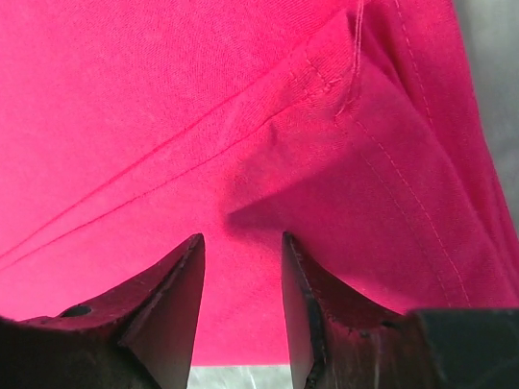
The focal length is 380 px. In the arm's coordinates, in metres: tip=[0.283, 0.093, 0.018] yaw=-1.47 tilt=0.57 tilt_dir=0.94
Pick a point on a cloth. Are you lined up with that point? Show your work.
Cloth: pixel (129, 112)
Where the gripper would land: (252, 233)
Offset right in the image ≈ -0.057 m
Offset up in the image ≈ 0.044 m
Image right, in the arm's axes = (cos(yaw), sin(yaw)) = (cos(-1.47), sin(-1.47)) = (0.101, -0.995)
Image up, in the arm's axes = (-sin(yaw), cos(yaw)) = (0.995, 0.101)
Move = offset right · image right + offset up · image up = -0.057 · (0.101, -0.995) + 0.044 · (0.995, 0.101) = (0.038, 0.061) m
New position = tip + move = (0.283, 0.093) + (0.038, 0.061) = (0.321, 0.154) m
Distance to move = √(0.038² + 0.061²) = 0.072 m
Lined up (within 0.02 m)? 0.072 ≥ 0.02, so no
